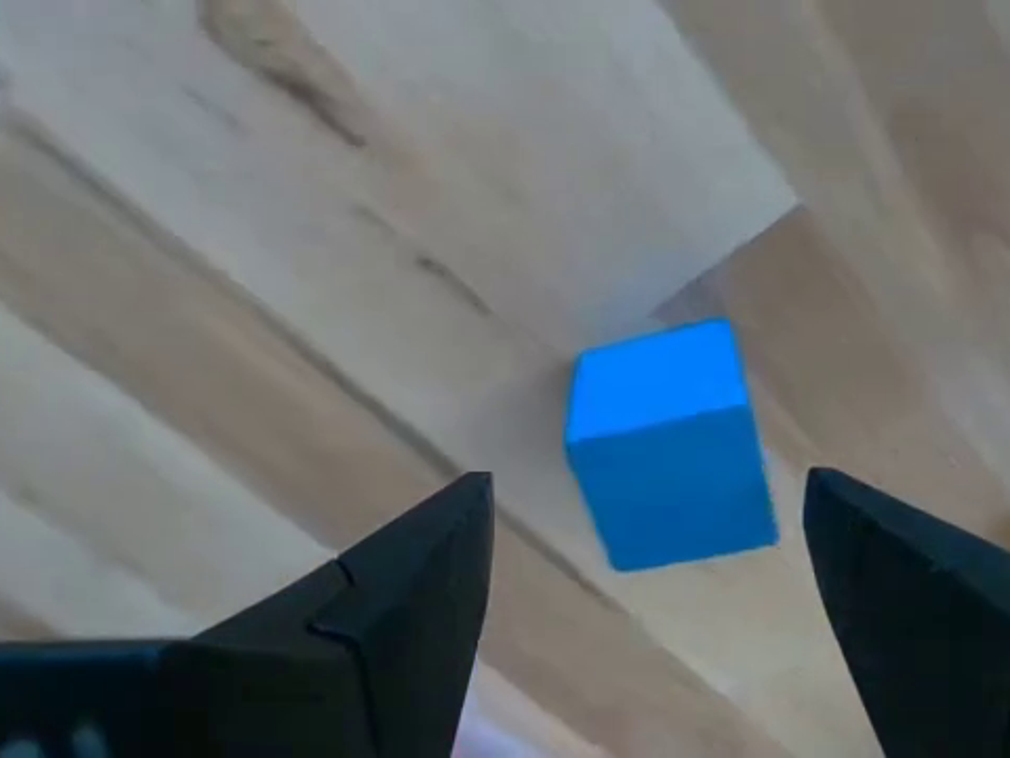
need width of the small blue cube near [659, 432]
Use centimetres. -> 2.9
Checking: how far is the small blue cube near [659, 432] from my camera right now (centimetres)? -> 10.5
